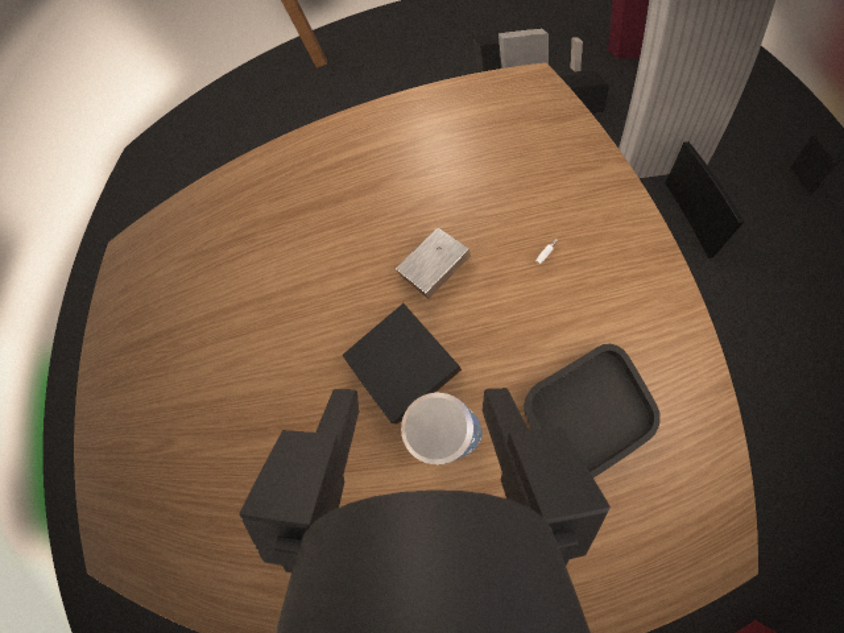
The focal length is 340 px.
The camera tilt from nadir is 24 deg.
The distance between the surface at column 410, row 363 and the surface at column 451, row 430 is 5.8 in.
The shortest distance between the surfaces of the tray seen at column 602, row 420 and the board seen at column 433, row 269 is 6.4 in.
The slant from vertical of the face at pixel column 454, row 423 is 90 deg.
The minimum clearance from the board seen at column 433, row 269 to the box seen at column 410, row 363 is 1.0 in.
